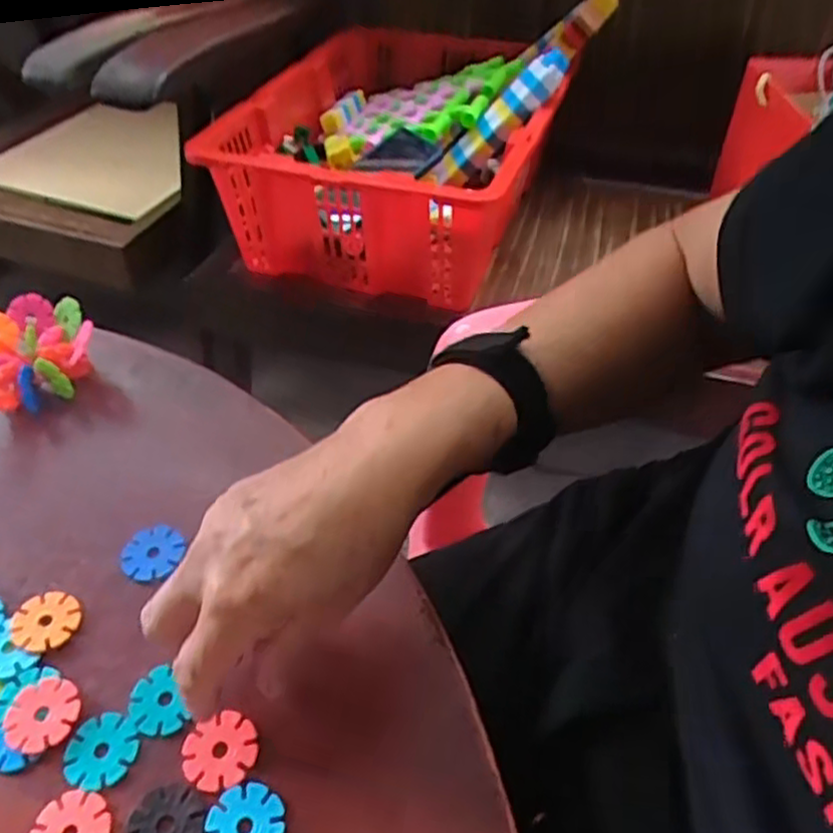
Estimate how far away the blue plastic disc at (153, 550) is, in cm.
38.1
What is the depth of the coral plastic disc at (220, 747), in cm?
31.6
